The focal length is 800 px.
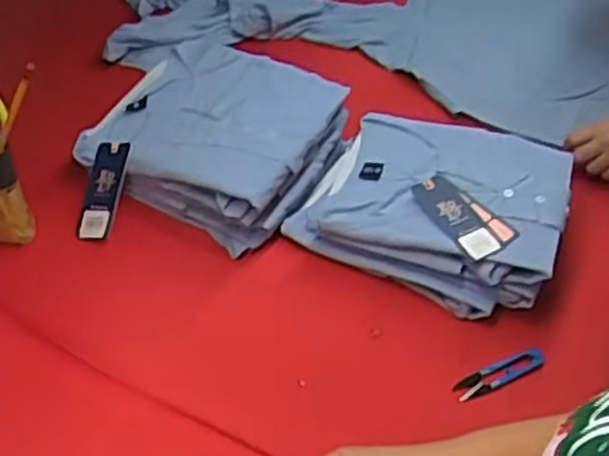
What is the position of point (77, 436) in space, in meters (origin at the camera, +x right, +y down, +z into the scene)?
(-0.213, 0.196, 0.746)

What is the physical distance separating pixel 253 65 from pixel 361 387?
43.3cm

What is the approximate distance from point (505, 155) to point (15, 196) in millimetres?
568

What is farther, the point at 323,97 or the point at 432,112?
the point at 432,112

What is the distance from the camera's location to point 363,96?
45.33 inches

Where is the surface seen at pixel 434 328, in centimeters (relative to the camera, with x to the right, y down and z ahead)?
(13.8, 10.7, 86.3)

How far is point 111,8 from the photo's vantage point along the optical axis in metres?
1.361

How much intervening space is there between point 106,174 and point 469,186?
42.6cm

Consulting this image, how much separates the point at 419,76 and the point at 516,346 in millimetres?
522

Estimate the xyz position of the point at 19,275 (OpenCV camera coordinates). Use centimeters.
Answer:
(-31.5, 5.3, 87.6)

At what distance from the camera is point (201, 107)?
3.193 feet

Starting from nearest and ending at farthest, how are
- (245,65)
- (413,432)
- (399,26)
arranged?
1. (413,432)
2. (245,65)
3. (399,26)

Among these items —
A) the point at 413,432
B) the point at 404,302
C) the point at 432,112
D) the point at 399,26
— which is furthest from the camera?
the point at 399,26

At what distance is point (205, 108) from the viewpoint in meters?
0.968

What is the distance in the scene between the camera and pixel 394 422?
0.782 m

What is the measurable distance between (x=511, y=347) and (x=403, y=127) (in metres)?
0.311

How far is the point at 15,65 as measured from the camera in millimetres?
1457

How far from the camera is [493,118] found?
1.199 metres

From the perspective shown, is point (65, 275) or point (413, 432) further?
point (65, 275)

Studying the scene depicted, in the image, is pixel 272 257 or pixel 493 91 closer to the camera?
pixel 272 257

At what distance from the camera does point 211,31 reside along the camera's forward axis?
1239mm

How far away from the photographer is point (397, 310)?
2.863 feet

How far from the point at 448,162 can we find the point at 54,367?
50.1cm
